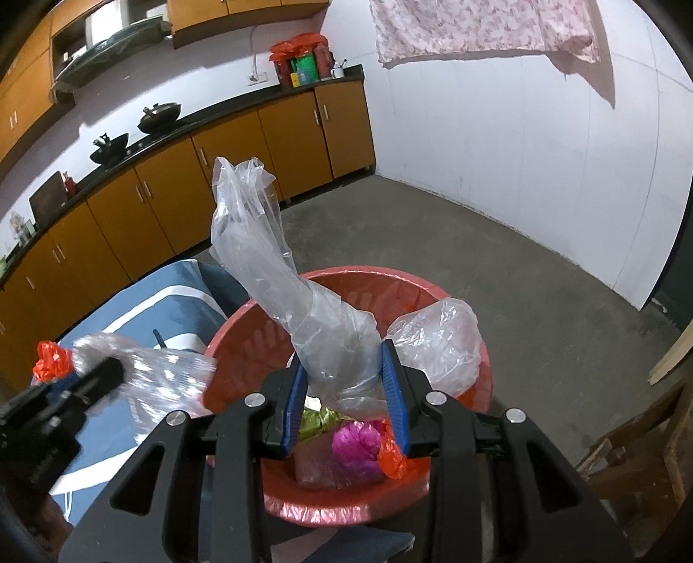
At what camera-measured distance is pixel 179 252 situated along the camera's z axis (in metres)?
1.463

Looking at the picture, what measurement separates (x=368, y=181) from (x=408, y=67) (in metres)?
0.904

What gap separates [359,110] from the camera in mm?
1588

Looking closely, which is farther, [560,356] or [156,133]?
[156,133]

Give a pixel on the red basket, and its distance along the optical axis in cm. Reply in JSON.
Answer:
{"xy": [421, 288], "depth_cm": 29.5}

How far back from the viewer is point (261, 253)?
0.081 metres

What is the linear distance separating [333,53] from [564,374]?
2.363 meters

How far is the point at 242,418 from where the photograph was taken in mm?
62

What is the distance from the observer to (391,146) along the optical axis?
1.640m

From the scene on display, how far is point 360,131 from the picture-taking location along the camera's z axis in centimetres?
168.4

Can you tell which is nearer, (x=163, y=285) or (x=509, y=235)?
(x=163, y=285)

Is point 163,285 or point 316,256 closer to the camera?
point 163,285

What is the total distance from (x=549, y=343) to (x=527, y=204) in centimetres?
68.0

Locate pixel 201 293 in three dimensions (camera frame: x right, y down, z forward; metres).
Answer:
(-0.227, 0.019, 0.375)

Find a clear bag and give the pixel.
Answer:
(277, 277)

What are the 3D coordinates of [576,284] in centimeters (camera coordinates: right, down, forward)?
(93.2, 1.3, 79.0)

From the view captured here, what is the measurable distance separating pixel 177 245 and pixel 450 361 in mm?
1740

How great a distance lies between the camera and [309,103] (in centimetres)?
140.5

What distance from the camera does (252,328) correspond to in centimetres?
29.4
